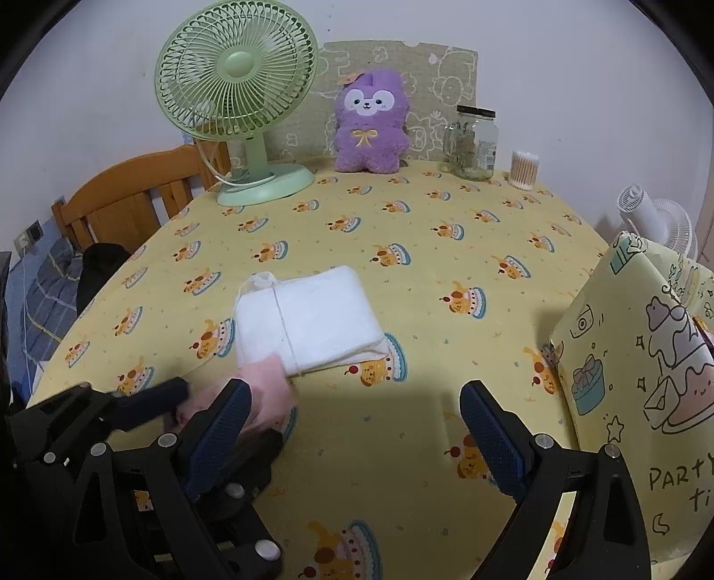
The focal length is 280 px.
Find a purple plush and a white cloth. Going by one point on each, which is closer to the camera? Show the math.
Purple plush: pixel (373, 105), depth ≈ 38.5 cm
White cloth: pixel (323, 325), depth ≈ 15.8 cm
Comparison: 15.8 < 38.5
Closer: white cloth
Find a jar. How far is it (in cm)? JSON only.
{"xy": [472, 138], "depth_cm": 37.9}
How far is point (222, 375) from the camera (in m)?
0.158
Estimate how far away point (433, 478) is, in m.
0.110
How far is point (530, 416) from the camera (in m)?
0.126
